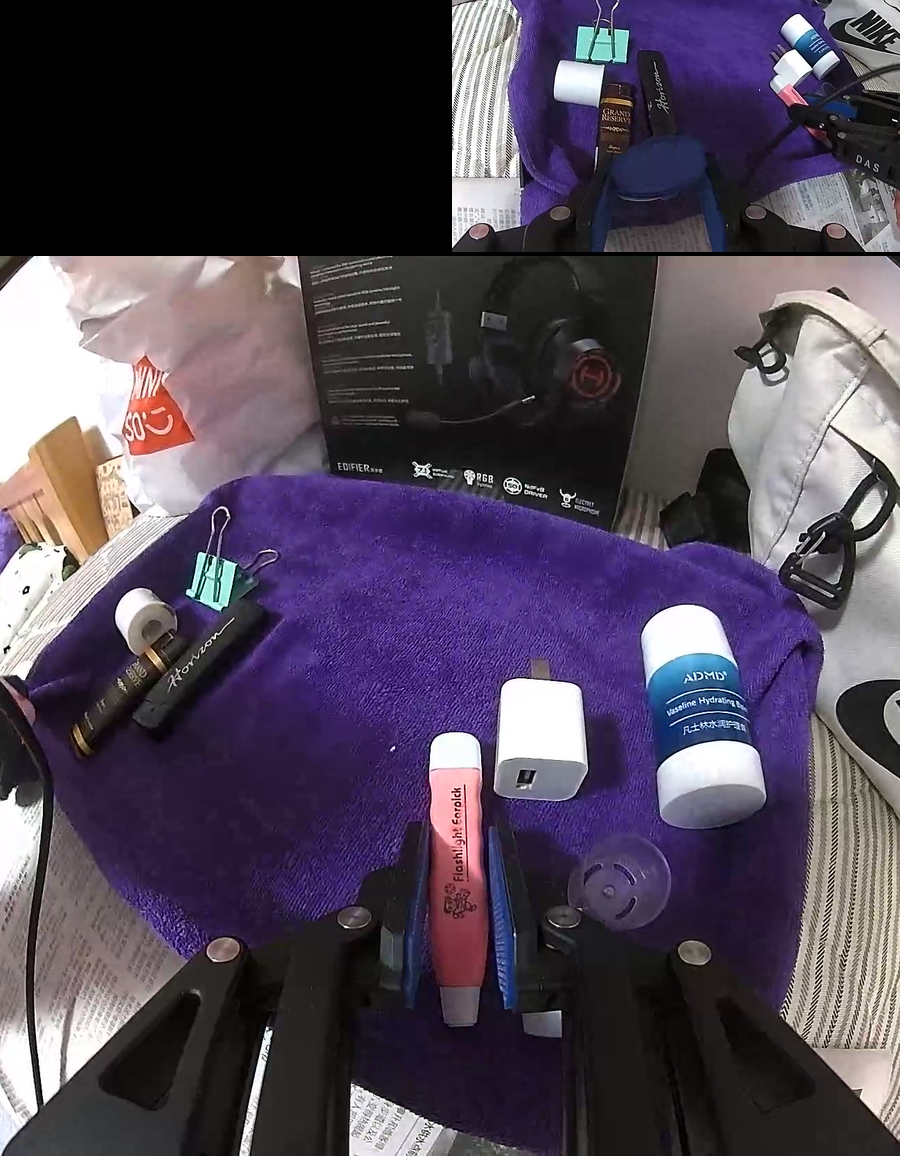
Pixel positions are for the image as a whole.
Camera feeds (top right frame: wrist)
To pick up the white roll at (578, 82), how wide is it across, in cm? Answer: Approximately 3.1 cm
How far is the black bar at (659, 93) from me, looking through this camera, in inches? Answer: Approximately 7.9 in
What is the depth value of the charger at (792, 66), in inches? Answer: Approximately 9.6 in
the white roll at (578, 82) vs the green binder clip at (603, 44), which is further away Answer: The green binder clip
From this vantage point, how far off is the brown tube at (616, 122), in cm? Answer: Approximately 17.9 cm
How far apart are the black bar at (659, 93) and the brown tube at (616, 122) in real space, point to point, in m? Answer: Approximately 0.040 m
